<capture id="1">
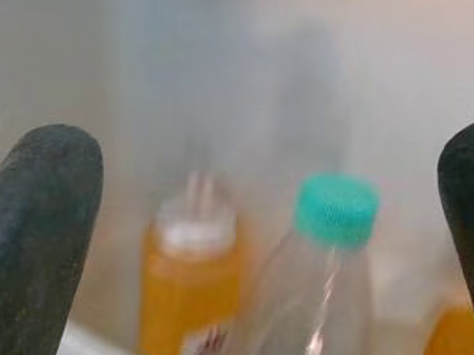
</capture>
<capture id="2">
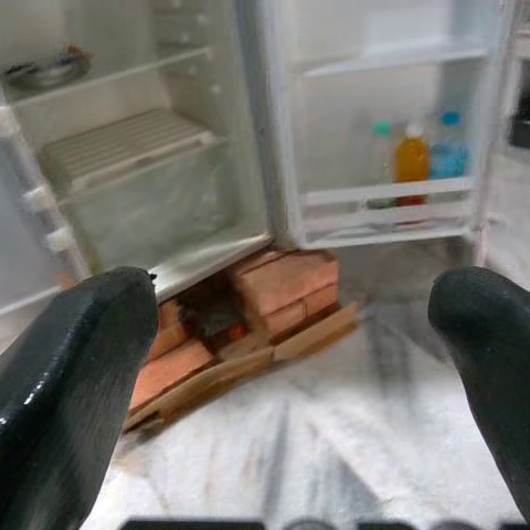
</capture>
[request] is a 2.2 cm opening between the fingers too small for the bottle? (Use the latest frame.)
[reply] Yes
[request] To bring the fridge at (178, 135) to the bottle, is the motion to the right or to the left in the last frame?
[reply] Right
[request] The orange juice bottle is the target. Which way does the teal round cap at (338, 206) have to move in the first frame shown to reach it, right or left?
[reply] Left
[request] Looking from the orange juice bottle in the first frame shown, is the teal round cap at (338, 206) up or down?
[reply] Up
